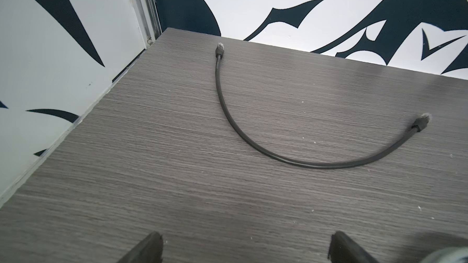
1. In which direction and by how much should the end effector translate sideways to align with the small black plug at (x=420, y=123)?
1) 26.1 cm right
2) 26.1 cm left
1
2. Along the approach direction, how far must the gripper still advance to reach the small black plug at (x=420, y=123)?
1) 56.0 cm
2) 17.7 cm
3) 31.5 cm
2
